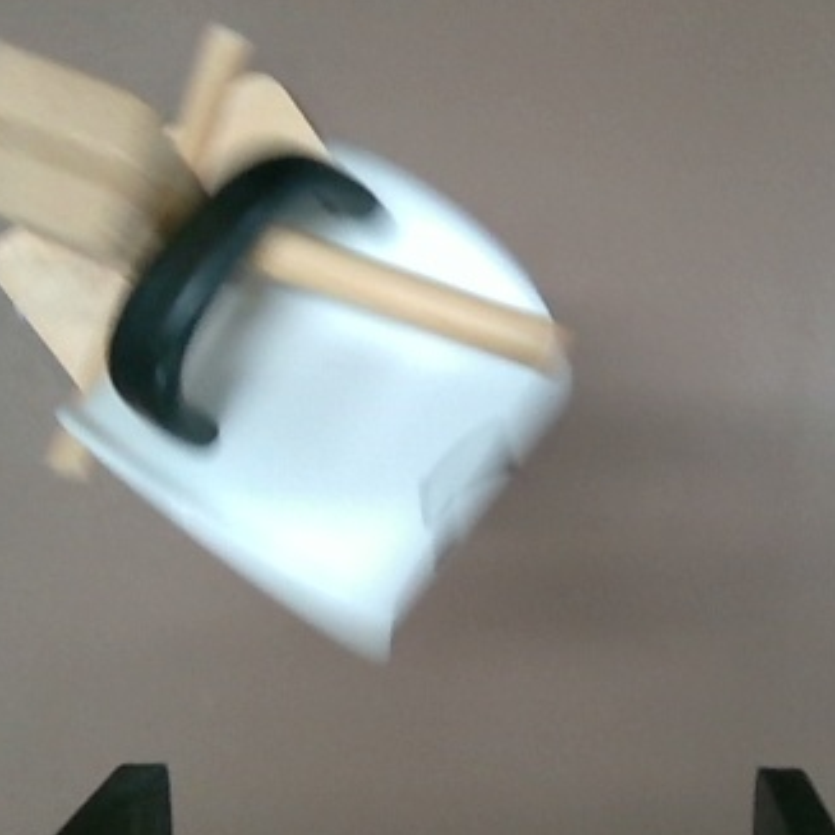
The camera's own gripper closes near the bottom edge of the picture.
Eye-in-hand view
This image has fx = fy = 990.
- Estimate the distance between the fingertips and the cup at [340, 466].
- Approx. 82 mm.
